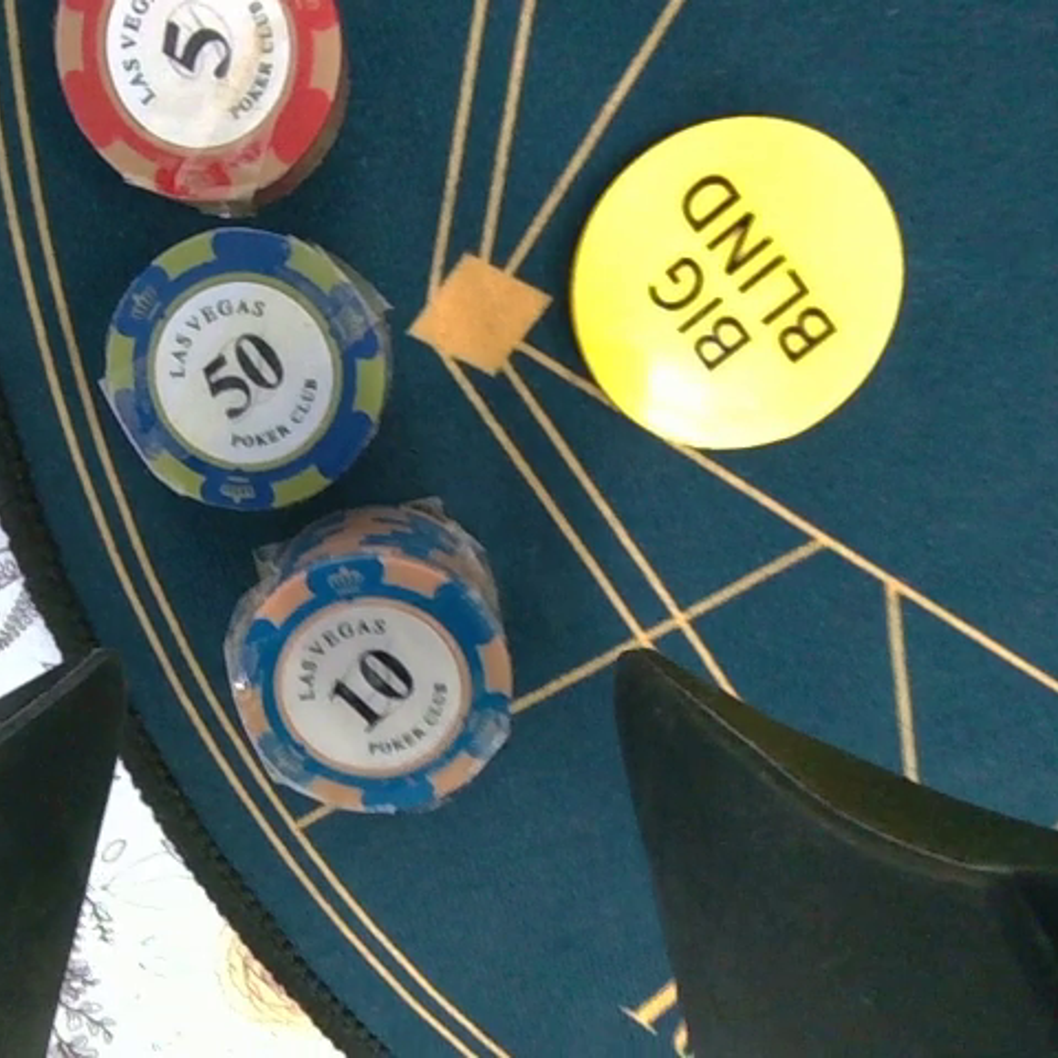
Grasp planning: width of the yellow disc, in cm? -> 5.1
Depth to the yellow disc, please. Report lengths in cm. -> 14.6
